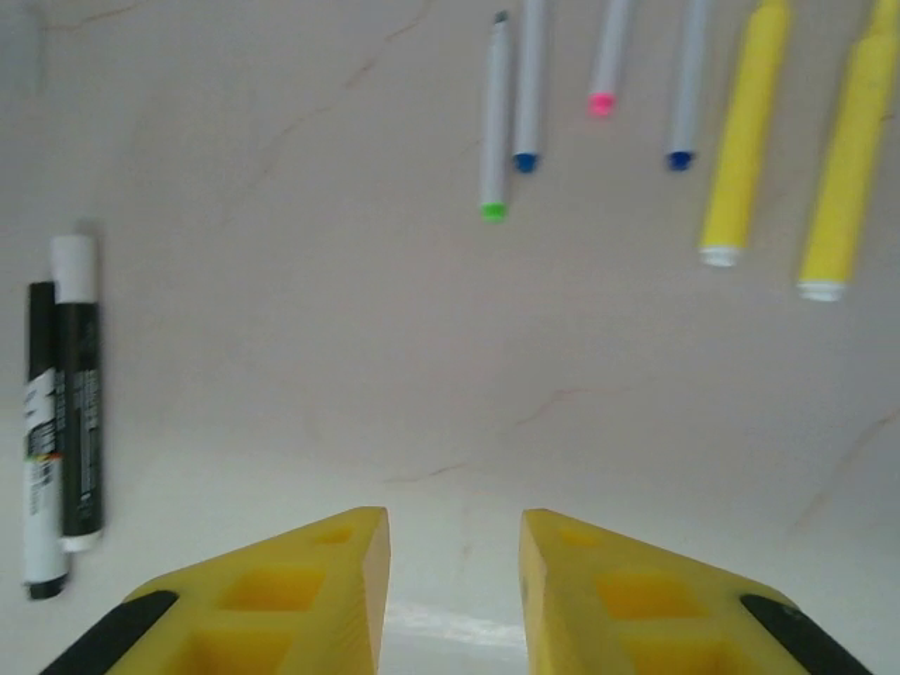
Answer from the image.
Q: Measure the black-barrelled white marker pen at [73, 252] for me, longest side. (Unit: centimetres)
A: 14
